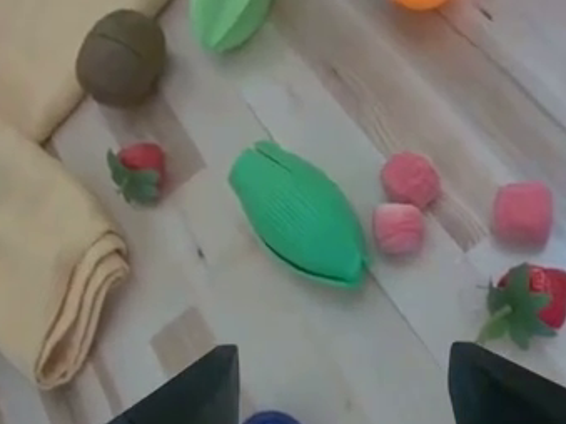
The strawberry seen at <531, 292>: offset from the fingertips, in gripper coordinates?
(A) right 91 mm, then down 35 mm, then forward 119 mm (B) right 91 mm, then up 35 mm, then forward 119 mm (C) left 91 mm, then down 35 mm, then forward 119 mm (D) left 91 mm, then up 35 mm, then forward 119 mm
(A) right 91 mm, then down 35 mm, then forward 119 mm
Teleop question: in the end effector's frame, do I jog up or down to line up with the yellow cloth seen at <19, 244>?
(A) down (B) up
(A) down
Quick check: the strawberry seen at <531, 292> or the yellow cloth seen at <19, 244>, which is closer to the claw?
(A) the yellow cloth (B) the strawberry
(B) the strawberry
